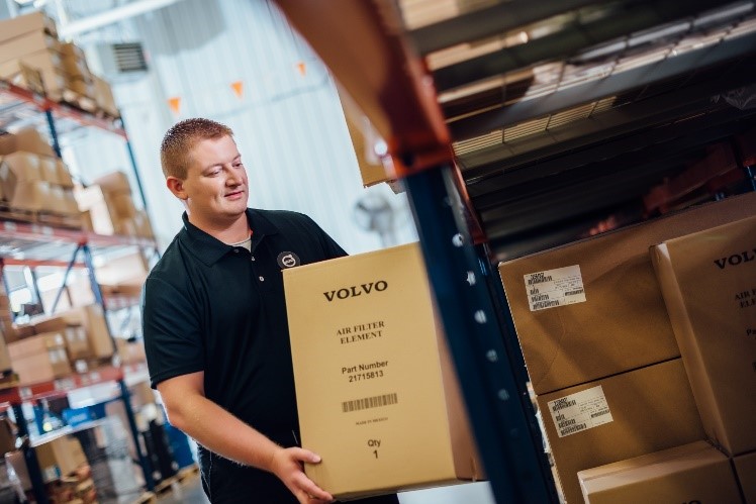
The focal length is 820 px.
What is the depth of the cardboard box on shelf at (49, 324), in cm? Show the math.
Endpoints: (33, 328), (69, 321)
Real span ~ 24.4 cm
Span in the image = sqrt((69 - 33)**2 + (328 - 321)**2) = 37 px
Depth = focal length * real span / span in the image = 820 * 24.4 / 37 = 540.8 cm
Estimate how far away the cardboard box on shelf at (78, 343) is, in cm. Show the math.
Endpoints: (72, 325), (81, 359)
Real span ~ 24.9 cm
Span in the image = sqrt((81 - 72)**2 + (359 - 325)**2) = 35 px
Depth = focal length * real span / span in the image = 820 * 24.9 / 35 = 583.4 cm
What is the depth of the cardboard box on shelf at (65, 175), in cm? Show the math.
Endpoints: (58, 158), (68, 187)
Real span ~ 22.5 cm
Span in the image = sqrt((68 - 58)**2 + (187 - 158)**2) = 31 px
Depth = focal length * real span / span in the image = 820 * 22.5 / 31 = 595.2 cm
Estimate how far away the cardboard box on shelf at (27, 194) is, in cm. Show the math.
Endpoints: (8, 197), (50, 197)
Real span ~ 26.8 cm
Span in the image = 50 - 8 = 42 px
Depth = focal length * real span / span in the image = 820 * 26.8 / 42 = 523.2 cm
